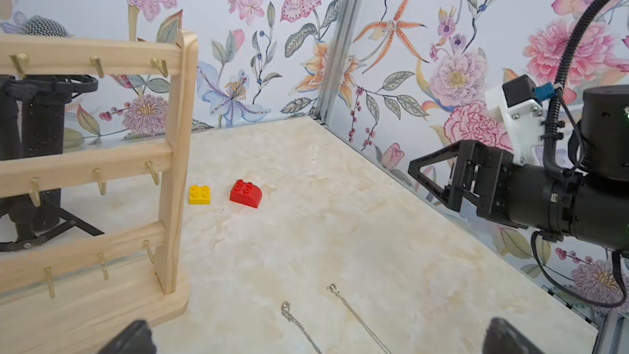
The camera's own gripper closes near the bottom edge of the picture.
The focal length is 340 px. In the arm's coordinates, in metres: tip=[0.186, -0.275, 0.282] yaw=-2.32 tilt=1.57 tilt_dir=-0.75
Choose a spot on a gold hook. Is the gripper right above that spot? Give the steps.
Gold hook: pixel (20, 59)
Where the gripper would land: below the picture
Gap right in the picture ≈ -0.195 m
Gap up in the picture ≈ 0.155 m
Picture right, in the arm's axes = (cos(yaw), sin(yaw)) = (cos(-2.32), sin(-2.32)) = (-0.681, -0.732)
Picture up, in the arm's axes = (-sin(yaw), cos(yaw)) = (0.732, -0.681)
Move = gap right × picture right + gap up × picture up = -0.195 × (-0.681, -0.732) + 0.155 × (0.732, -0.681) = (0.246, 0.037) m
New position = tip + move = (0.186, -0.275) + (0.246, 0.037) = (0.432, -0.238) m
Length of the move = √(0.246² + 0.037²) = 0.249 m
Lined up (within 0.02 m)? 0.249 ≥ 0.02, so no
